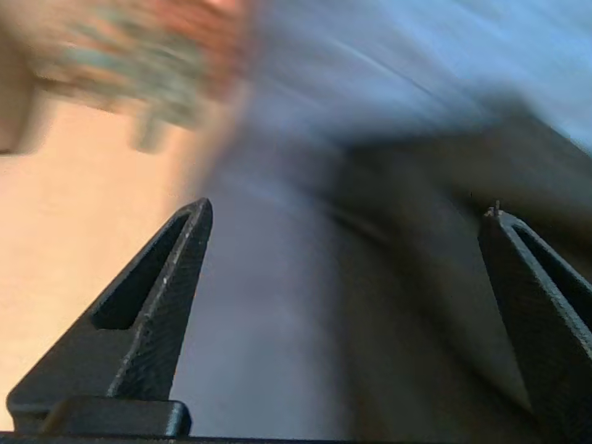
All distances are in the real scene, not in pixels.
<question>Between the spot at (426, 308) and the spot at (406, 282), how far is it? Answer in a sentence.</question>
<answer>The 3D distance between the spot at (406, 282) and the spot at (426, 308) comes to 0.5 inches.</answer>
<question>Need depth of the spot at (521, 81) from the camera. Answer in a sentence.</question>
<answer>The camera is separated from the spot at (521, 81) by 8.9 inches.</answer>
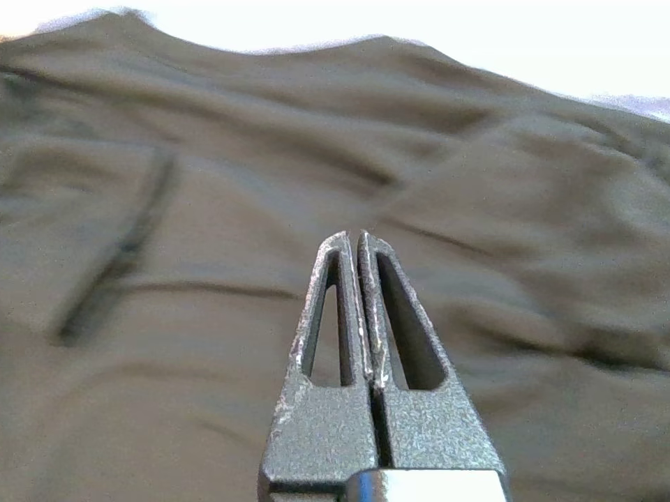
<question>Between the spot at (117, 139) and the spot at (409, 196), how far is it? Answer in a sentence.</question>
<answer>The 3D distance between the spot at (409, 196) and the spot at (117, 139) comes to 7.6 inches.</answer>
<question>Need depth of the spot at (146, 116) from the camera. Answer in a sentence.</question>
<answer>The camera is separated from the spot at (146, 116) by 11.1 inches.</answer>
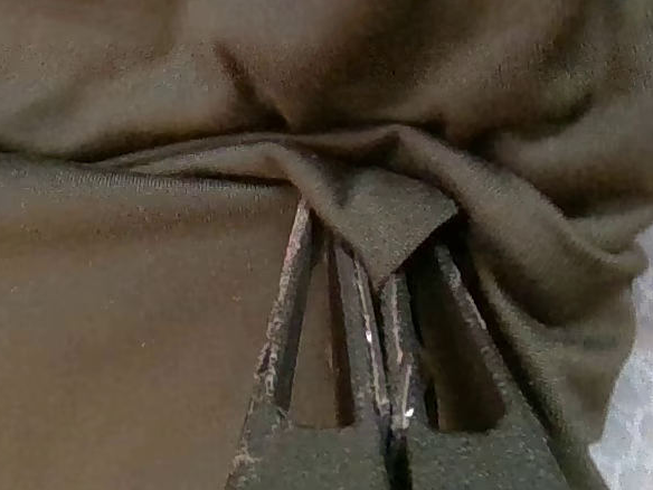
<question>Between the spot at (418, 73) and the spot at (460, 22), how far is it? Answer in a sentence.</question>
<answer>The 3D distance between the spot at (460, 22) and the spot at (418, 73) comes to 0.4 inches.</answer>
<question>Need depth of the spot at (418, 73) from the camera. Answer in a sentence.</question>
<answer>The camera is separated from the spot at (418, 73) by 5.0 inches.</answer>
